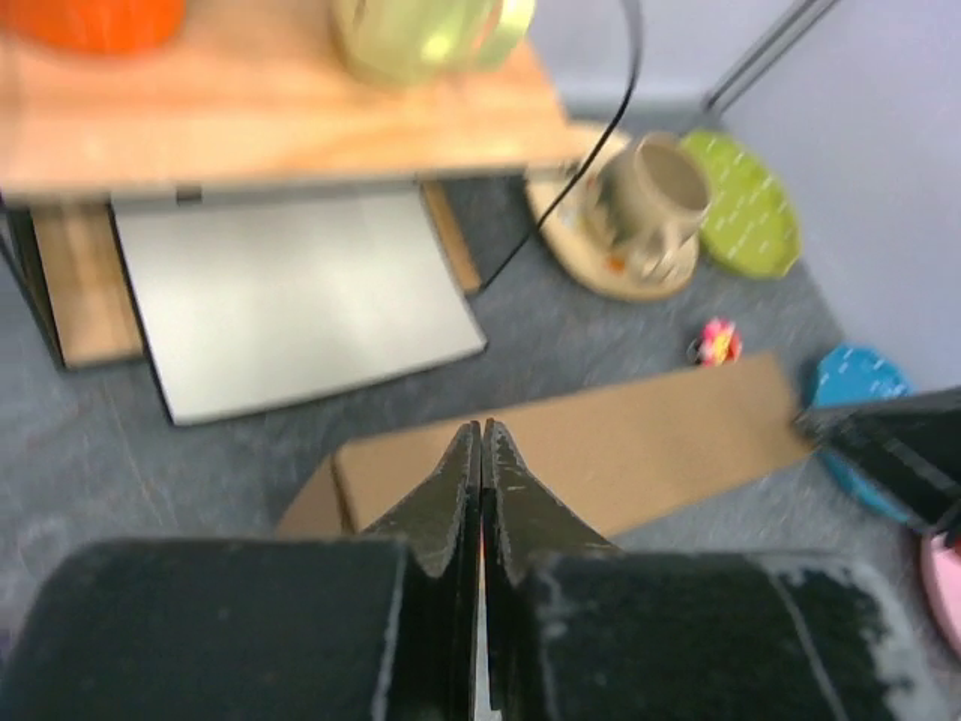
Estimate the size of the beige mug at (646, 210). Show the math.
Real size ≈ 11.1 cm
Edge pixels: (609, 248), (696, 161)
Size in pixels = √((696 - 609)² + (248 - 161)²) = 123 px
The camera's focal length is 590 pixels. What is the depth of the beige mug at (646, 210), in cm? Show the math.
Distance = focal length × real size / size in pixels = 590 × 11.1 / 123 = 53.2 cm
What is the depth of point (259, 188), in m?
0.264
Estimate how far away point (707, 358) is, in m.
0.560
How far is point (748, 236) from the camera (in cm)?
68.2
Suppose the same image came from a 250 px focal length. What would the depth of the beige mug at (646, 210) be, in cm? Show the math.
Distance = focal length × real size / size in pixels = 250 × 11.1 / 123 = 22.6 cm
